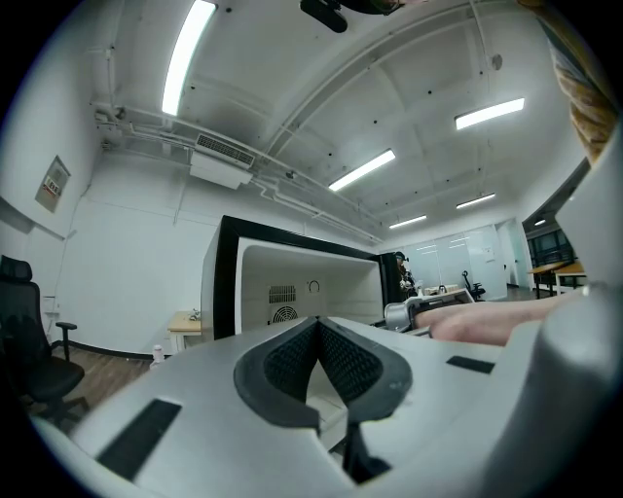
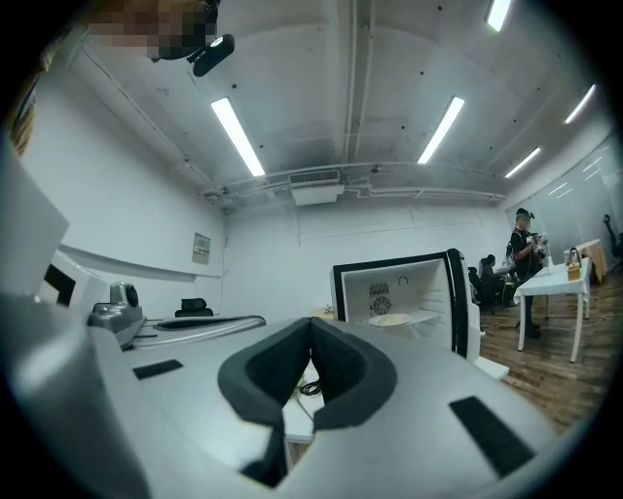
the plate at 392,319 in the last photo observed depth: 0.46 meters
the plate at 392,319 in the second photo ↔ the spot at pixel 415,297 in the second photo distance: 0.19 meters
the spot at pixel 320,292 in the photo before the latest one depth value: 0.49 meters
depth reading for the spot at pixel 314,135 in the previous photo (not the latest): 2.13 meters
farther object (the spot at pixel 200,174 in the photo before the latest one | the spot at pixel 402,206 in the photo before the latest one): the spot at pixel 402,206 in the photo before the latest one
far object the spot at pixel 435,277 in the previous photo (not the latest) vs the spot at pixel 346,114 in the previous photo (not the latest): the spot at pixel 435,277 in the previous photo (not the latest)
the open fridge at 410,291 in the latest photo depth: 0.56 meters
